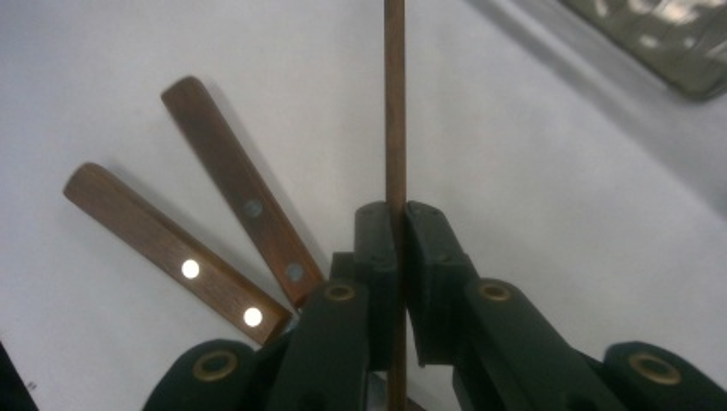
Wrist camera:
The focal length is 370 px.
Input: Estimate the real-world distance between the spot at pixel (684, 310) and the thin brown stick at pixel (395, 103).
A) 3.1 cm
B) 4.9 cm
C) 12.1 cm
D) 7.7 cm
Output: C) 12.1 cm
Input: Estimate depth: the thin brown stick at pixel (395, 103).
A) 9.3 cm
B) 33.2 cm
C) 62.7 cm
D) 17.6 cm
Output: A) 9.3 cm
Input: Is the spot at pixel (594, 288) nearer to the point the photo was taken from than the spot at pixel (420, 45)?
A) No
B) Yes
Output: B) Yes
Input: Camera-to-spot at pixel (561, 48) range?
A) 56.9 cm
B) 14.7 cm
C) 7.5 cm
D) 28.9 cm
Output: B) 14.7 cm
